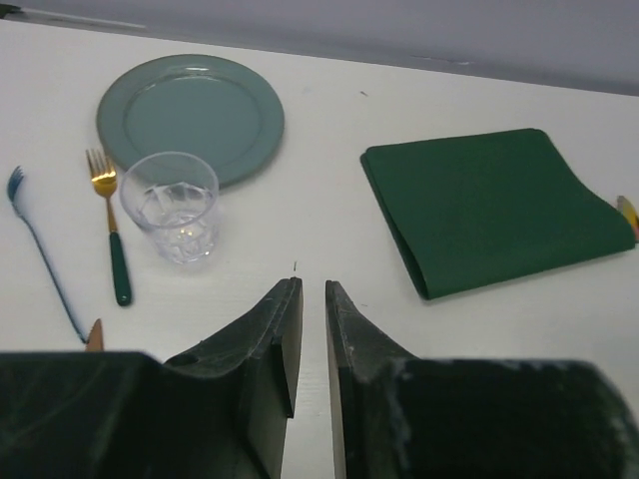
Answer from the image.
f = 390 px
depth to the point at (x=433, y=445): 3 cm
point-to-point distance the point at (x=111, y=201)–the point at (x=430, y=34): 51 cm
extra camera distance the point at (x=430, y=34) compared to the point at (x=111, y=201): 17 cm
estimated depth of the point at (x=588, y=133): 61 cm
the point at (x=455, y=329) depth: 42 cm
the point at (x=173, y=250) distance from viewpoint: 38 cm
the point at (x=94, y=194) camera range: 43 cm
